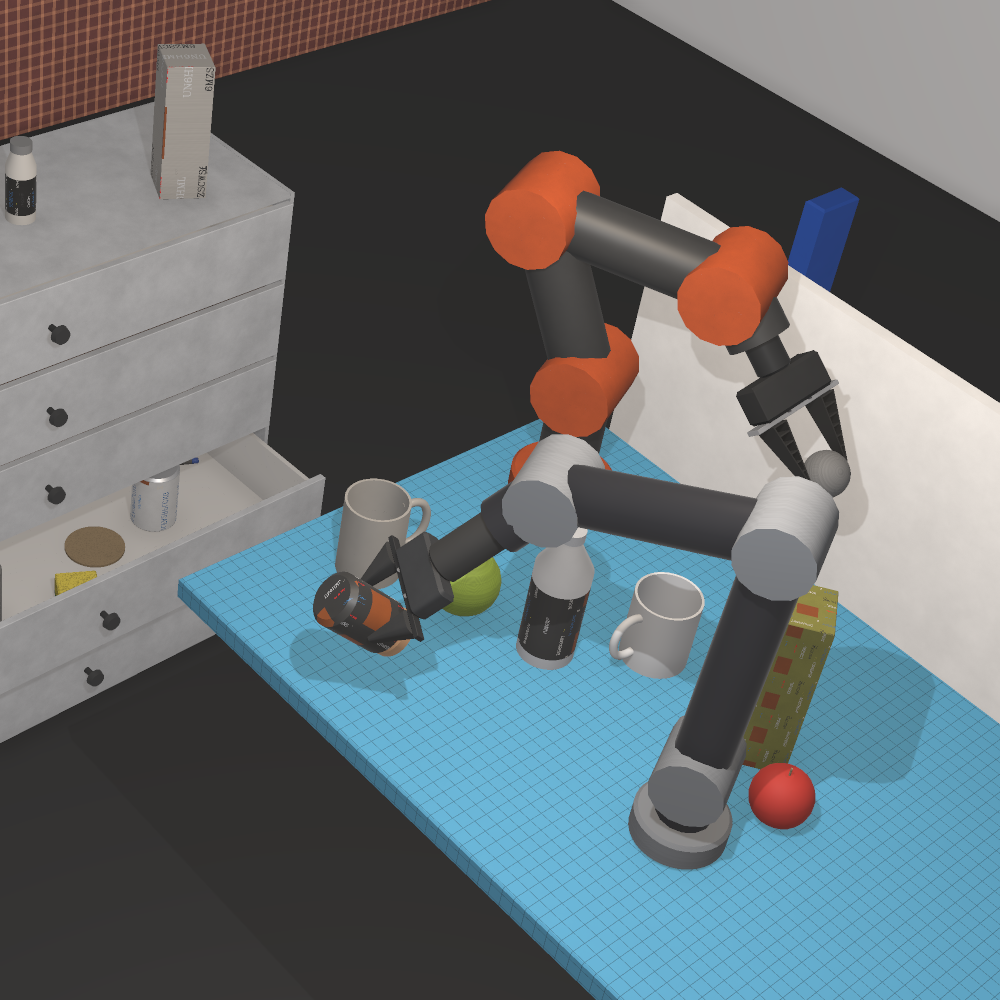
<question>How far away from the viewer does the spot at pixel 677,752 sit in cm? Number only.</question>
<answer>196</answer>
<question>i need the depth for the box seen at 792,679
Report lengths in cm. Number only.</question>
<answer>206</answer>
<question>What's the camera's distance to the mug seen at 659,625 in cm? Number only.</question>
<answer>219</answer>
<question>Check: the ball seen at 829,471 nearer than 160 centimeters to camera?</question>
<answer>No</answer>
